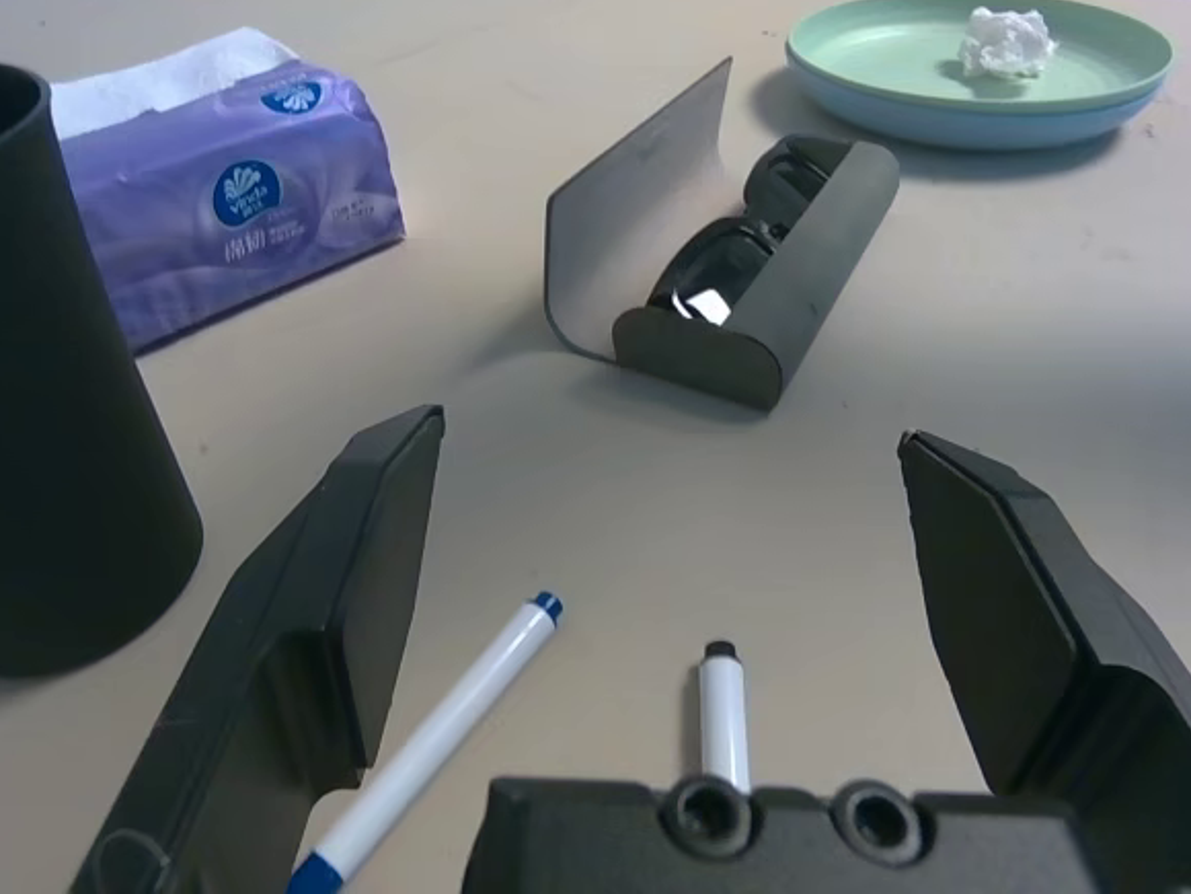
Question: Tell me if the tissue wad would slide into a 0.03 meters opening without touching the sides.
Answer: No

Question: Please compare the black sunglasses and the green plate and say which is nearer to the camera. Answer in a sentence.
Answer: It's the black sunglasses.

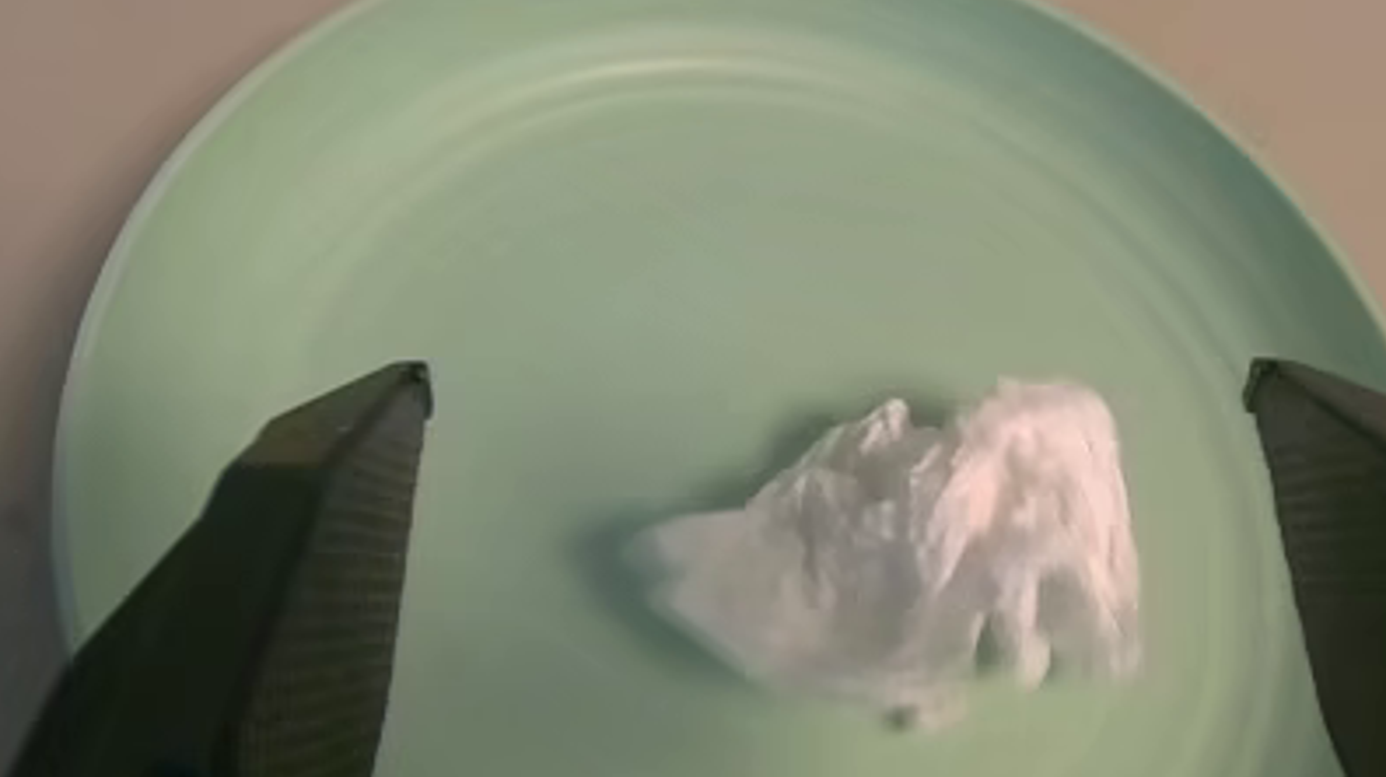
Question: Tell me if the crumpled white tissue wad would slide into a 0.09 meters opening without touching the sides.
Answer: Yes

